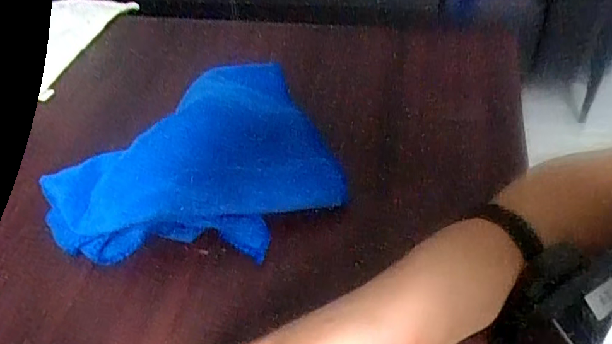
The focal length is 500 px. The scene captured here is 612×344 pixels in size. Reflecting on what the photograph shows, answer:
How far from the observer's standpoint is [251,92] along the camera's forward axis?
0.424 meters

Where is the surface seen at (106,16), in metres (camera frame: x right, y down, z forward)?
(-0.235, -0.184, 0.594)

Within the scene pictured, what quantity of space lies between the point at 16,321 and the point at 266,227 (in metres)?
0.180

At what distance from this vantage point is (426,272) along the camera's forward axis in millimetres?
229

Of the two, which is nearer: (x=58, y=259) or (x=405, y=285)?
(x=405, y=285)

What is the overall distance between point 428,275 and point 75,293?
255 mm

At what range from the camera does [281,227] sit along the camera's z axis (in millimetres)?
363

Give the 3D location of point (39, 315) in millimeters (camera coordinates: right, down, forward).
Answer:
(-182, 98, 342)

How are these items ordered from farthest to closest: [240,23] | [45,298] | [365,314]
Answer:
[240,23] > [45,298] > [365,314]

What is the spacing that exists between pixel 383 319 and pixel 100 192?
25.0 cm

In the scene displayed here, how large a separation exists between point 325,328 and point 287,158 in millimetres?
196

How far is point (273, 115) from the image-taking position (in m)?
0.408

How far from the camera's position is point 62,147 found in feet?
1.604

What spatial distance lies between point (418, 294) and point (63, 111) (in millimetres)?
430

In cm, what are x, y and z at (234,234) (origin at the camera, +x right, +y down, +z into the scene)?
(-5.1, 4.4, 35.8)

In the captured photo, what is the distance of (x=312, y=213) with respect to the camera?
0.363 m

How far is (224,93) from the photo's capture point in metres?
0.418

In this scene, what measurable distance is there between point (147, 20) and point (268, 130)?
302 millimetres

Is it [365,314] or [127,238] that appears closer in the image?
[365,314]

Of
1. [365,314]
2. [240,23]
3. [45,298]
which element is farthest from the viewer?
[240,23]

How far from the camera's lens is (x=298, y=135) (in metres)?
0.398

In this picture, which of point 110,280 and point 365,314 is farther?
point 110,280

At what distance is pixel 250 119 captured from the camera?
400 millimetres
